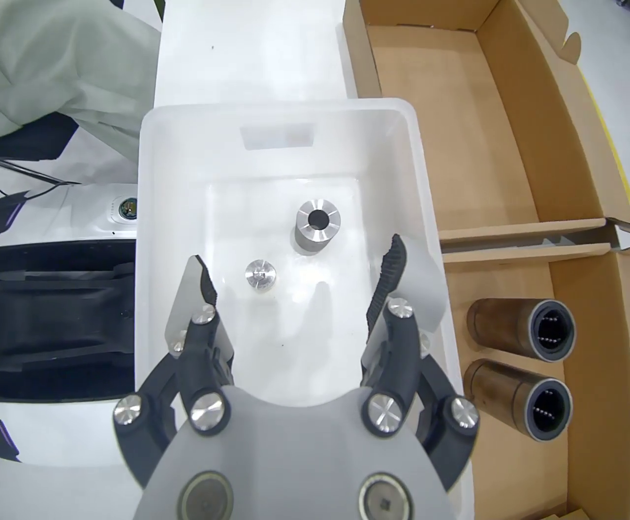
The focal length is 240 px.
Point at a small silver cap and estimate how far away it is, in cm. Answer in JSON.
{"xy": [261, 274], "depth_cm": 19.2}
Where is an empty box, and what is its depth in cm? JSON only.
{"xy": [443, 123], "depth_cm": 28.2}
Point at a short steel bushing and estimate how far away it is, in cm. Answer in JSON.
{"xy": [318, 230], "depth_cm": 20.0}
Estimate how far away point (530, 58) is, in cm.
24.8
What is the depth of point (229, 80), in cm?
27.7
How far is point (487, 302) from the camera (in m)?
0.229
